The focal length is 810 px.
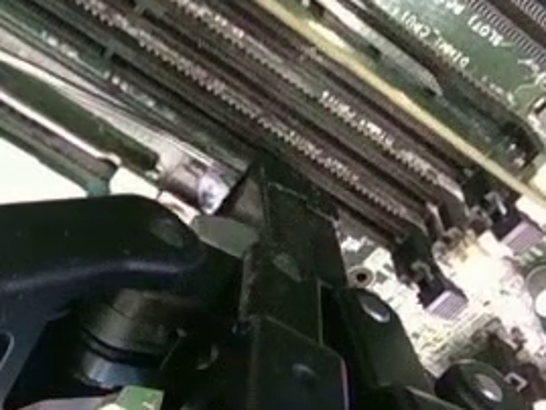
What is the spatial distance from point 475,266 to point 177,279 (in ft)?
0.231

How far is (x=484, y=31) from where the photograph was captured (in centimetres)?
15.2

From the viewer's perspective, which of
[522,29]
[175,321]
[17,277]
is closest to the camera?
[17,277]

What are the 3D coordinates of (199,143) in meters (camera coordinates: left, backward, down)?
(0.015, -0.161, -0.012)

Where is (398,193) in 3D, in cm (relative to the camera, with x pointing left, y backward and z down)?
(-2.6, -16.8, -0.2)

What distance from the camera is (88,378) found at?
10.8 centimetres

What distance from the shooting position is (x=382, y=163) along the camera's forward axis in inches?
6.49

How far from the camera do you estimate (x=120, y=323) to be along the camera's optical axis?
0.354ft

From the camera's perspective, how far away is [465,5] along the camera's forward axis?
0.149 metres

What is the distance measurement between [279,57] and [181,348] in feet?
0.206

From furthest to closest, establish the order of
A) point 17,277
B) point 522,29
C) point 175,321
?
point 522,29 → point 175,321 → point 17,277

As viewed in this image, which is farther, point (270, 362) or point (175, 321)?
point (175, 321)

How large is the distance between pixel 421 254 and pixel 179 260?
0.226ft

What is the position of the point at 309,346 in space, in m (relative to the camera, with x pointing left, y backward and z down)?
(-0.005, -0.102, 0.018)

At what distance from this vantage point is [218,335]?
0.110 m

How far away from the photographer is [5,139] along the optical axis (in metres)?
0.153

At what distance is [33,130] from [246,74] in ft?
0.140

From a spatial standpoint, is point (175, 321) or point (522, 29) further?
point (522, 29)

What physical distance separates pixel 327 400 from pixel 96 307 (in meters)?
0.034

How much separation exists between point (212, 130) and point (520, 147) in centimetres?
6.0

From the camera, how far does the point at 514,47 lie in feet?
0.503

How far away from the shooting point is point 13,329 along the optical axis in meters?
0.092

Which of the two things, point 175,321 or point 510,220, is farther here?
point 510,220
